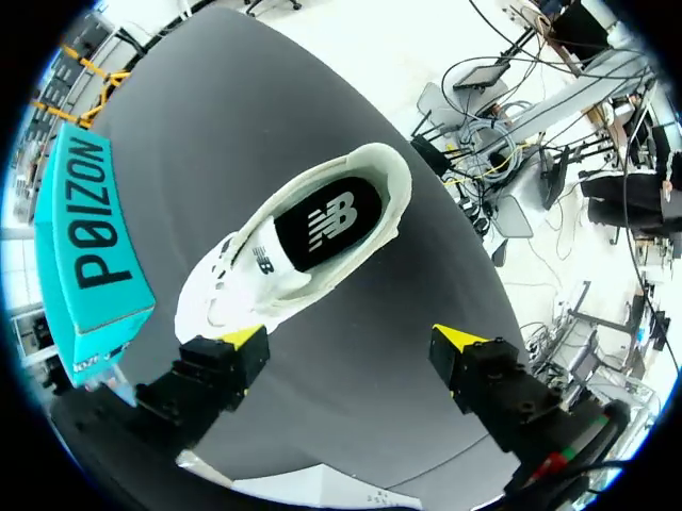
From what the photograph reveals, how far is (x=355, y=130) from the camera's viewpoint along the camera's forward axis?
0.238 metres

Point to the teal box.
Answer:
[91, 246]

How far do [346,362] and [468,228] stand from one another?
22.0 cm

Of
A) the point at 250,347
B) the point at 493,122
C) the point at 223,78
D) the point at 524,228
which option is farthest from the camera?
the point at 524,228

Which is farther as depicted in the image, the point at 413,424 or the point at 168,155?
the point at 413,424

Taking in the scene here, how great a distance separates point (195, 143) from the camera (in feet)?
0.766

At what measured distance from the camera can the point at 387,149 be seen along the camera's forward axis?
13.2cm

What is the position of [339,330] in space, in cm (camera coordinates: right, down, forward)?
(-0.7, 9.1, 24.5)

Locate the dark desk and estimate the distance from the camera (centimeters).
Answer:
[212, 95], 23.1 centimeters

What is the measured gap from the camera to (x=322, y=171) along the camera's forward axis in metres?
0.158

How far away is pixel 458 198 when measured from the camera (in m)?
0.883

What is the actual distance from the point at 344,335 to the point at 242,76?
389 millimetres

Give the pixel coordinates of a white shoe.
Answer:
[293, 250]

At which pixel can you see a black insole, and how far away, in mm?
[325,226], 193 mm

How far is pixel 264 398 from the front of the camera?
0.812 ft

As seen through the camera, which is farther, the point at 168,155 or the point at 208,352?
the point at 168,155

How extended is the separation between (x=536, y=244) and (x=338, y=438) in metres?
1.474

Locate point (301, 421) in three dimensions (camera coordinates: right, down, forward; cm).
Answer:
(-6.5, 24.6, 25.0)

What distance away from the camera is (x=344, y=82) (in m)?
0.236

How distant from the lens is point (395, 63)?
3.242ft

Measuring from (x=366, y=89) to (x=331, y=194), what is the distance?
1158 mm
